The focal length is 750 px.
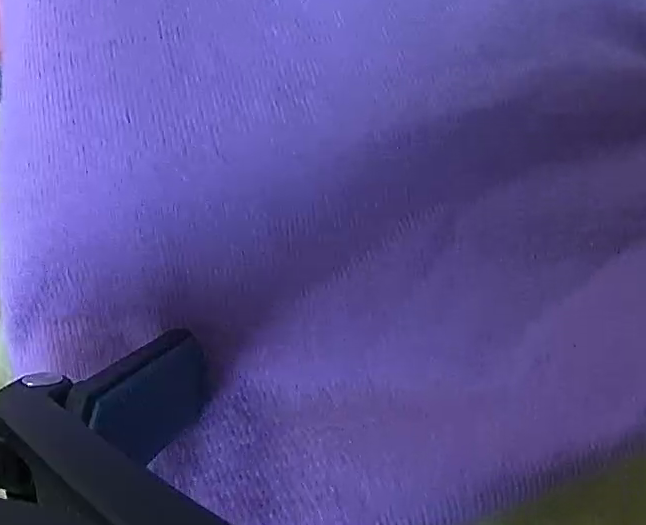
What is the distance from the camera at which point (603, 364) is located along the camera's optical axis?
163mm

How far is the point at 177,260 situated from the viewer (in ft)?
0.497

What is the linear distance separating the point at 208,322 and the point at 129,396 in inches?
1.67

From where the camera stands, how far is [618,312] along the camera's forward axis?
0.559 ft

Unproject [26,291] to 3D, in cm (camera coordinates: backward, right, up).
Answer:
(-14.5, -6.1, -0.7)

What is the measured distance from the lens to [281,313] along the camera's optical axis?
159 mm

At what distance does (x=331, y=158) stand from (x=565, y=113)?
0.065 meters

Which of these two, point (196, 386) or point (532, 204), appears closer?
point (196, 386)

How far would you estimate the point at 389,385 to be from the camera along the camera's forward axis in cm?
15.5

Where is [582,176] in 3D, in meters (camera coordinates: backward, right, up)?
(-0.181, 0.066, 0.021)

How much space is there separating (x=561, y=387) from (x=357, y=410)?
47mm

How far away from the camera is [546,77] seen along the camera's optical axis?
0.181 m

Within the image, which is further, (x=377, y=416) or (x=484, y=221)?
(x=484, y=221)

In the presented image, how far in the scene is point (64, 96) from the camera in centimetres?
15.8

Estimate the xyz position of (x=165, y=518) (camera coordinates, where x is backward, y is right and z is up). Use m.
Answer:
(-0.074, -0.017, -0.027)

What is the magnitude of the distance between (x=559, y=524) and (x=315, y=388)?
0.059 meters

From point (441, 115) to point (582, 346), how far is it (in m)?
0.063

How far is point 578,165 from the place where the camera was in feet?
0.598

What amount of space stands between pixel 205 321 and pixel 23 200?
0.155 feet

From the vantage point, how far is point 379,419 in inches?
5.81
